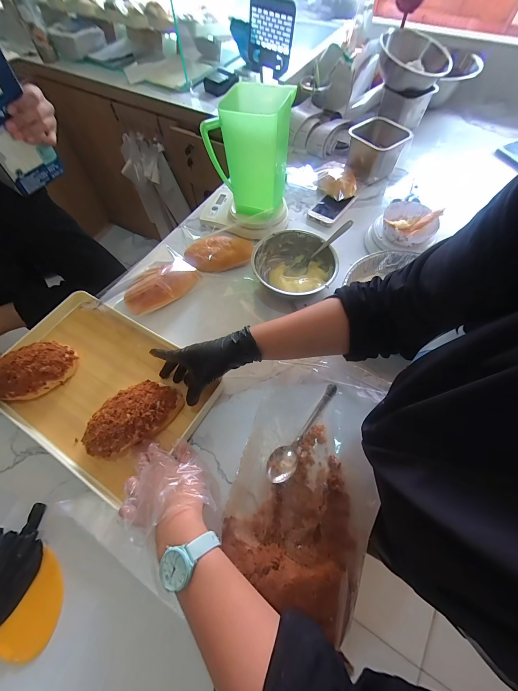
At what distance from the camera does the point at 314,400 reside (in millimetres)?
439

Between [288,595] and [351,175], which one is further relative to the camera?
[351,175]

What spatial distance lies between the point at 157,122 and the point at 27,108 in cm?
76.2

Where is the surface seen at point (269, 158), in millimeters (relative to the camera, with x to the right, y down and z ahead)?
(20, -356, 523)

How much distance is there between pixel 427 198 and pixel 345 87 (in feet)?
1.32

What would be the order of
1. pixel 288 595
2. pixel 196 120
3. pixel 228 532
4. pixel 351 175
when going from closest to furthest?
pixel 288 595 → pixel 228 532 → pixel 351 175 → pixel 196 120

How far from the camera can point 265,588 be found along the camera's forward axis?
28.5cm

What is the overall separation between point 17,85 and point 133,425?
52.0 centimetres

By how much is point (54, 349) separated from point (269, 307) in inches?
14.69

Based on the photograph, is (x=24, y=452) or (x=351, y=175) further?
(x=351, y=175)

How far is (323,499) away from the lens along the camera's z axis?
372 millimetres

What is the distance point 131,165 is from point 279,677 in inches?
60.05

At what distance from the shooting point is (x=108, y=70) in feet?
3.35

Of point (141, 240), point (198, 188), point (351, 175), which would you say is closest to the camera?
point (351, 175)

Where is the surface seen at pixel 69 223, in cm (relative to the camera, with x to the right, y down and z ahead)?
(-53.2, -34.1, 77.1)

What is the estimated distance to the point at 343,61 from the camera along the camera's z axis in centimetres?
74.2

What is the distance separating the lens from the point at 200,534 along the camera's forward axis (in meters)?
0.27

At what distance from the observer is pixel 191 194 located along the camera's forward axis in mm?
1189

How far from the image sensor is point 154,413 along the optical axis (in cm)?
39.6

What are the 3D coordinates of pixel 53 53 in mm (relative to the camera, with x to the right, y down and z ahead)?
(-793, -1128, 1062)

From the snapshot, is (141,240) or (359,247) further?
(141,240)

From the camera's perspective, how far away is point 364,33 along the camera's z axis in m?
0.84

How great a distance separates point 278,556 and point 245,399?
0.21 meters
